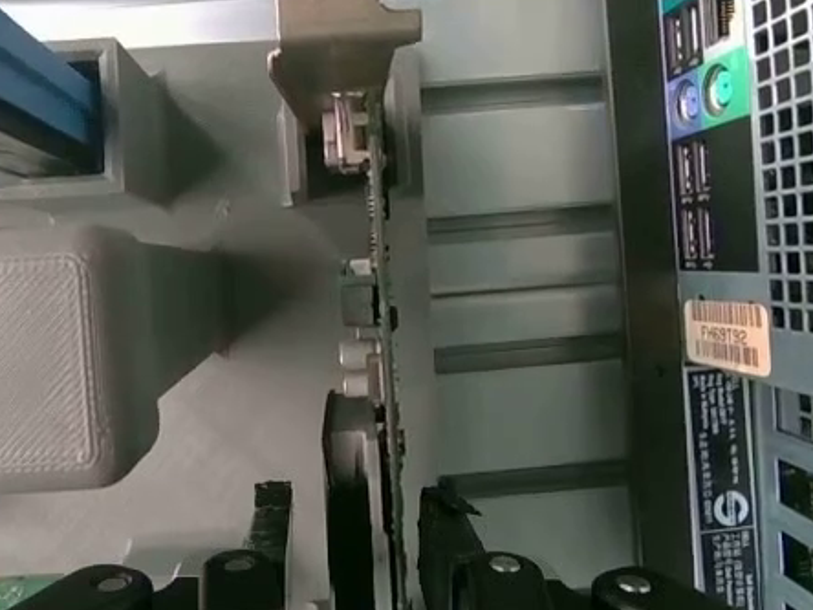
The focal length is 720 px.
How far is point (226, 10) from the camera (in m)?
0.219
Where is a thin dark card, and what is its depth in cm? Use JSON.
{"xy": [376, 295], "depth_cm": 14.5}
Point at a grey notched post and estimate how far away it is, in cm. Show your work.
Position in the image: (337, 19)
Edge pixels: (279, 37), (421, 30)
Size in the image = sqrt((421 - 279)**2 + (37 - 30)**2) = 142 px
True size ~ 1.9 cm
Distance = focal length * true size / size in the image = 720 * 1.9 / 142 = 9.6 cm
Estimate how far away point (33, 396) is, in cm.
7.5
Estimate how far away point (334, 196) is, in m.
0.208
